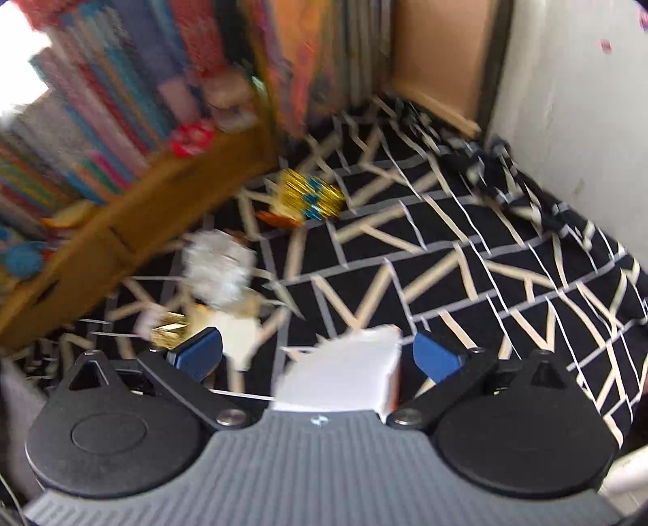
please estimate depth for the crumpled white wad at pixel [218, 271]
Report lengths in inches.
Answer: Looks like 11.3 inches.
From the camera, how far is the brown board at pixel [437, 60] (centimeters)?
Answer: About 30.9 centimeters.
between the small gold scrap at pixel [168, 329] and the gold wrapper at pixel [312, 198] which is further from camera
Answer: The gold wrapper sits farther back.
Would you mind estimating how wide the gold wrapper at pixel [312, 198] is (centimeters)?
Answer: roughly 7.6 centimeters
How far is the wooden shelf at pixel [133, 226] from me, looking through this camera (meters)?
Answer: It's roughly 0.310 meters from the lens.
